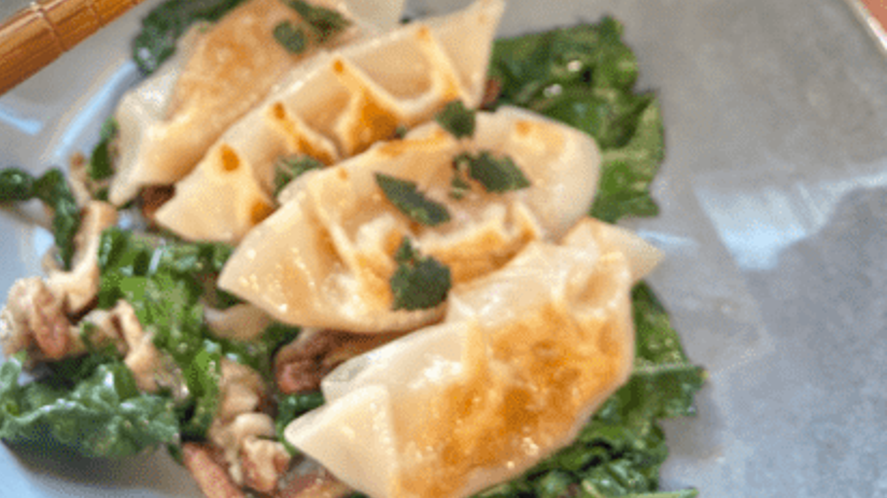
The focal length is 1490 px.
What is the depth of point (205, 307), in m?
0.269
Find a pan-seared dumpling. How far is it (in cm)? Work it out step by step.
Pixel: (416, 212)
Edges: (227, 289), (597, 147)
Span in pixels = sqrt((597 - 227)^2 + (289 - 147)^2) = 396 px
Real span ≈ 7.2 cm
Distance from the camera = focal length * real span / span in pixels = 1490 * 7.2 / 396 = 27.1 cm
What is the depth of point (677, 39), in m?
0.292
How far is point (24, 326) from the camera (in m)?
0.258
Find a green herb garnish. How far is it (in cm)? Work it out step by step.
Pixel: (418, 279)
Edges: (403, 238), (429, 309)
Span in pixels = sqrt((429 - 403)^2 + (309 - 238)^2) = 76 px
Real span ≈ 1.3 cm
Distance from the camera = focal length * real span / span in pixels = 1490 * 1.3 / 76 = 25.5 cm
